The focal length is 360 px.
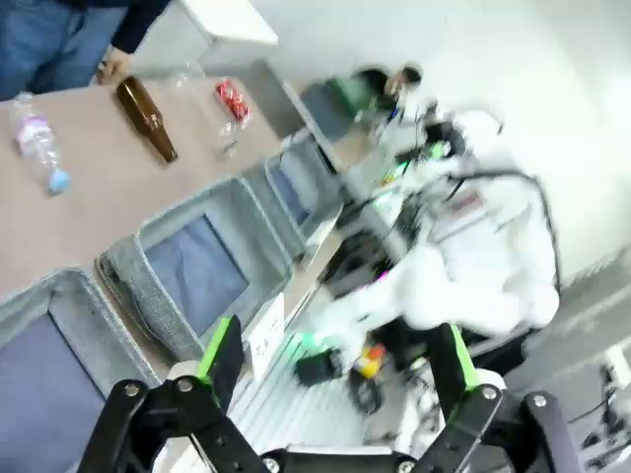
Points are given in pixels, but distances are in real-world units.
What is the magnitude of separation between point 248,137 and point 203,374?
88.6cm

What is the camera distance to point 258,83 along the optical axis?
318.4 centimetres

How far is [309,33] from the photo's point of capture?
303.5 cm

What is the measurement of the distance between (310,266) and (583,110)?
310.3 centimetres

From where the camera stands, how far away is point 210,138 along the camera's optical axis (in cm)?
77.7

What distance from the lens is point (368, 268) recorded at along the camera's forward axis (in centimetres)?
225.0

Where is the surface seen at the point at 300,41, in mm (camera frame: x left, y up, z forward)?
(149, 1946, 3109)

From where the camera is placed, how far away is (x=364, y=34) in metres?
2.891

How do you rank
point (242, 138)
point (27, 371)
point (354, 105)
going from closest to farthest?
point (27, 371)
point (242, 138)
point (354, 105)

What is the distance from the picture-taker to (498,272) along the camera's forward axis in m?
1.842

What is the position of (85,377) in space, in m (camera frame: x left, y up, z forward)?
(0.281, -0.166, 0.351)

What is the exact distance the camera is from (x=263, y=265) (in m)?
0.678

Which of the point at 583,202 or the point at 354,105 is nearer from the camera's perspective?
the point at 354,105

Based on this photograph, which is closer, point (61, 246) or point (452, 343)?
point (452, 343)

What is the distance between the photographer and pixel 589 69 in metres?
2.193

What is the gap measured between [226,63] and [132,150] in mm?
2734

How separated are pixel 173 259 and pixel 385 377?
851mm
